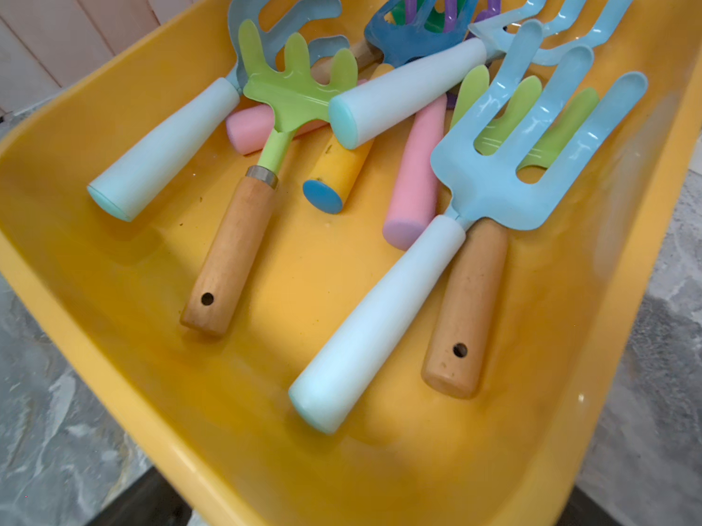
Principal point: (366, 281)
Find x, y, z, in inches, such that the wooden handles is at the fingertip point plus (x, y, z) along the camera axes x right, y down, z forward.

(-2.2, -2.4, 2.1)

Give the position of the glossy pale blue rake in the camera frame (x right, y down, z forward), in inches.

(2.5, -1.5, 5.6)

